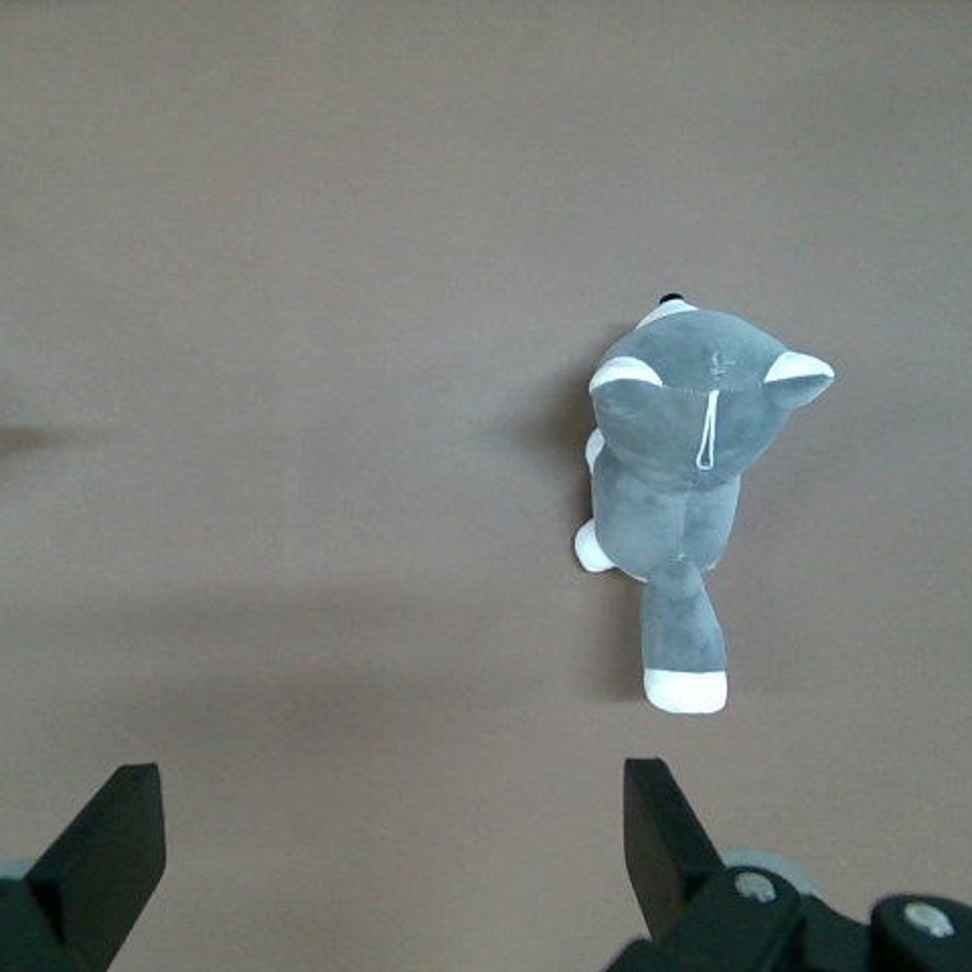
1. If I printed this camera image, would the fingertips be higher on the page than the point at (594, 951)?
Yes
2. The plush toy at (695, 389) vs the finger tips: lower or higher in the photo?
Higher
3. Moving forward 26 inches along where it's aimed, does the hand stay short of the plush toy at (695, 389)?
No
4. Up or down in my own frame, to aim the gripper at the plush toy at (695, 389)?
Up
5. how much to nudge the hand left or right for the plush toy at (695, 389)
156 millimeters to the right
